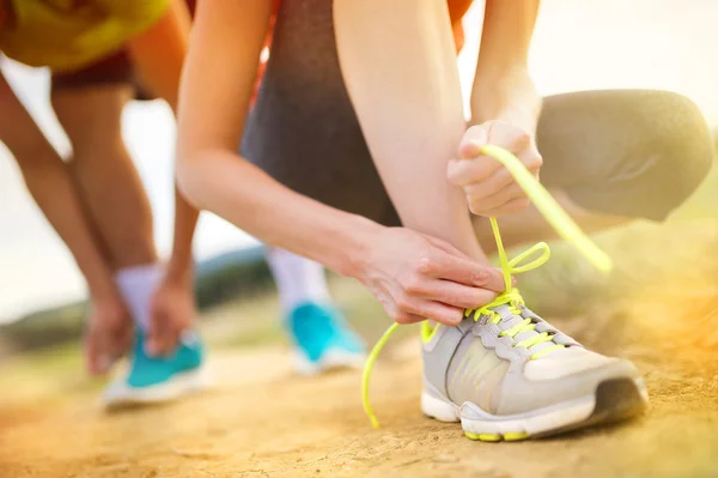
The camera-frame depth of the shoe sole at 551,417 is 3.4 ft.
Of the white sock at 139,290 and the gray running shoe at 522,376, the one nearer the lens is the gray running shoe.
